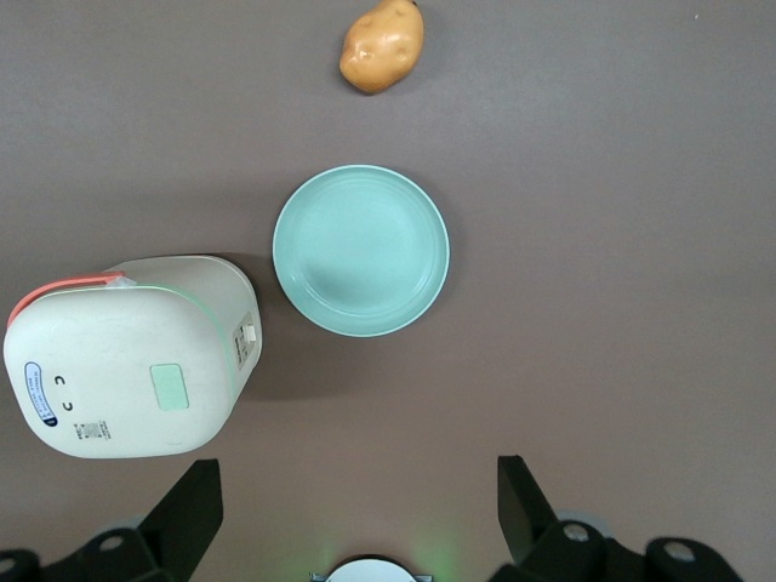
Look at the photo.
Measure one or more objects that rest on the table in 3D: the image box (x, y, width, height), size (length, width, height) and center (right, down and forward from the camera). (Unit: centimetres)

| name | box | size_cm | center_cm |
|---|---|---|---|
| white toy toaster | [4, 256, 258, 202] | [18.0, 16.0, 18.5] | [-23.2, 4.6, 48.7] |
| turquoise plate | [273, 165, 177, 172] | [19.4, 19.3, 1.8] | [-3.1, -4.4, 54.3] |

